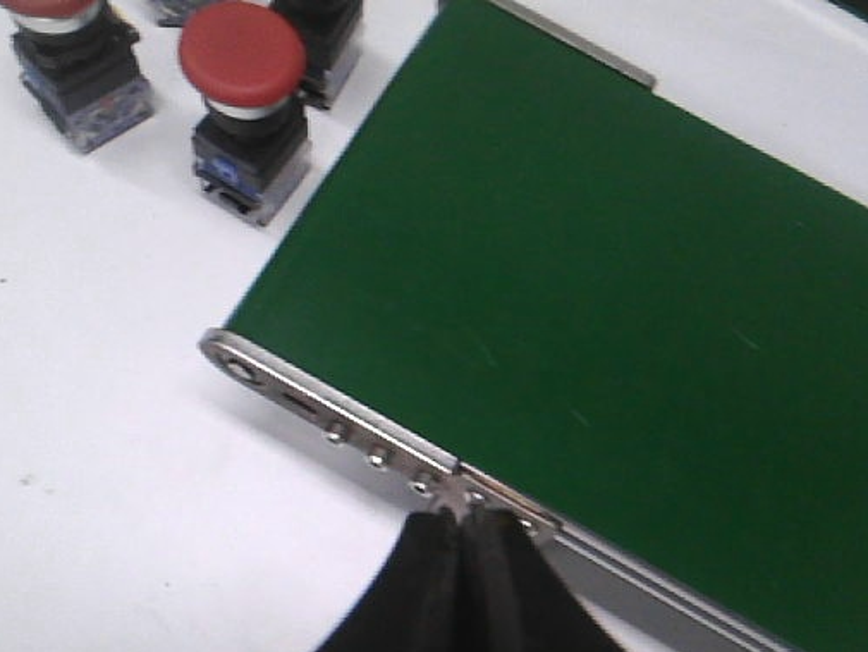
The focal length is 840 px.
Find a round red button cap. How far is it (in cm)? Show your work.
Pixel: (241, 52)
Opposite edges: (180, 37), (302, 72)
Span in pixels = √((302 − 180)² + (72 − 37)²) = 127 px
Actual span ≈ 3.8 cm
Distance = focal length × actual span / span in pixels = 840 × 3.8 / 127 = 25.1 cm
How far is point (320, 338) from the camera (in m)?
0.241
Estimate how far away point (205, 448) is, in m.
0.294
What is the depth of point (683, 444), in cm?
25.0
